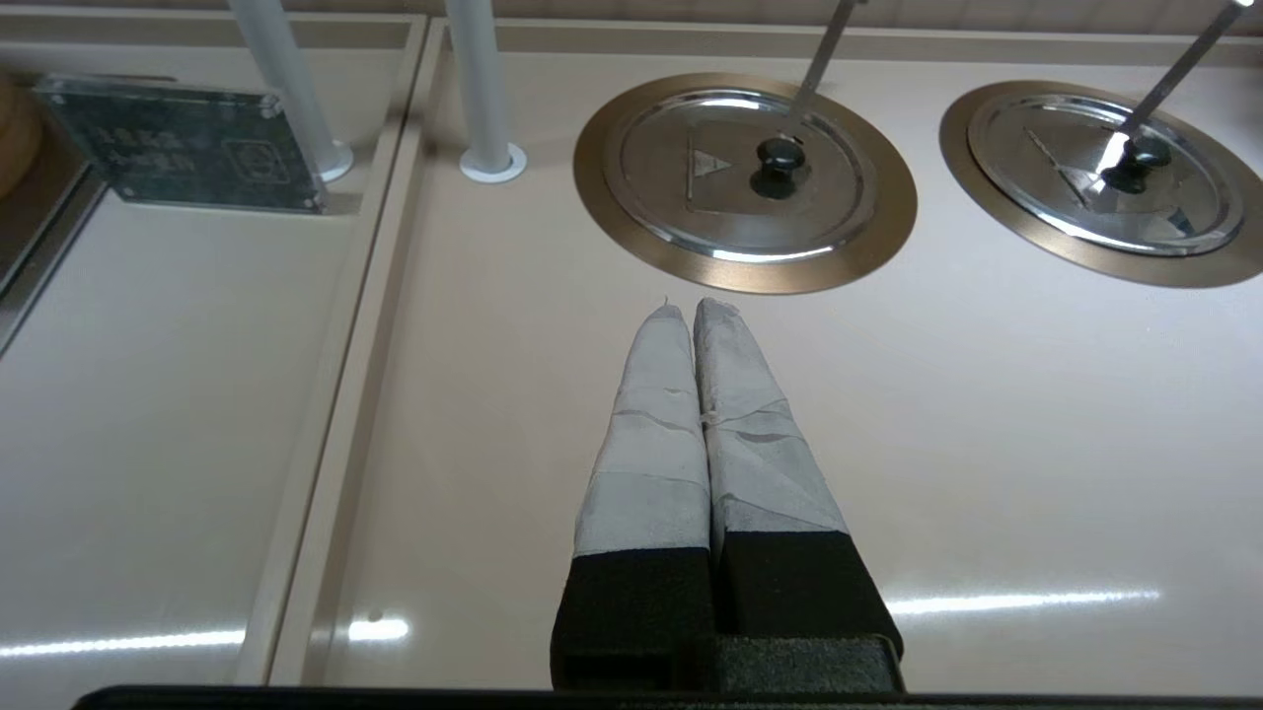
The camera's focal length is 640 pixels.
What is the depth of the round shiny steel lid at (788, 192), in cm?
55.6
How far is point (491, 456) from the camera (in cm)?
39.2
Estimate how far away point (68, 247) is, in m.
0.473
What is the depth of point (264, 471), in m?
0.379
